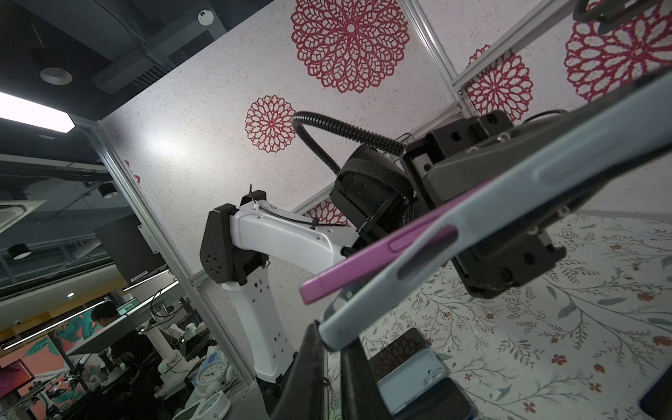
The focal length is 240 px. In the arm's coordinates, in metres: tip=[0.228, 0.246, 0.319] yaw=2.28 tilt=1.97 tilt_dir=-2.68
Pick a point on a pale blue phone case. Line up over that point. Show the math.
Pale blue phone case: pixel (473, 218)
Spot straight below the gripper: below the picture
Gap right in the picture: about 0.060 m
Gap up in the picture: about -0.025 m (measured parallel to the ground, though from here the point appears above the landing spot)
Picture right, in the arm's axes = (cos(yaw), sin(yaw)) = (cos(2.28), sin(2.28)) = (-0.651, 0.759)
Picture up, in the arm's axes = (-sin(yaw), cos(yaw)) = (-0.759, -0.651)
Move = gap right * picture right + gap up * picture up = 0.060 * (-0.651, 0.759) + (-0.025) * (-0.759, -0.651) = (-0.020, 0.062) m
New position = tip + move = (0.228, 0.246) + (-0.020, 0.062) = (0.208, 0.308) m
Length of the move = sqrt((-0.020)^2 + 0.062^2) = 0.065 m
Lined up already (within 0.02 m)? 0.065 >= 0.02, so no
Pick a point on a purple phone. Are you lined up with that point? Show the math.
Purple phone: pixel (363, 265)
Spot straight below the gripper: below the picture
Gap right in the picture: about 0.025 m
Gap up in the picture: about -0.015 m (measured parallel to the ground, though from here the point appears above the landing spot)
Picture right, in the arm's axes = (cos(yaw), sin(yaw)) = (cos(2.28), sin(2.28)) = (-0.651, 0.759)
Picture up, in the arm's axes = (-sin(yaw), cos(yaw)) = (-0.759, -0.651)
Move = gap right * picture right + gap up * picture up = 0.025 * (-0.651, 0.759) + (-0.015) * (-0.759, -0.651) = (-0.005, 0.029) m
New position = tip + move = (0.228, 0.246) + (-0.005, 0.029) = (0.223, 0.275) m
Length of the move = sqrt((-0.005)^2 + 0.029^2) = 0.029 m
Lined up (within 0.02 m)? 0.029 >= 0.02, so no
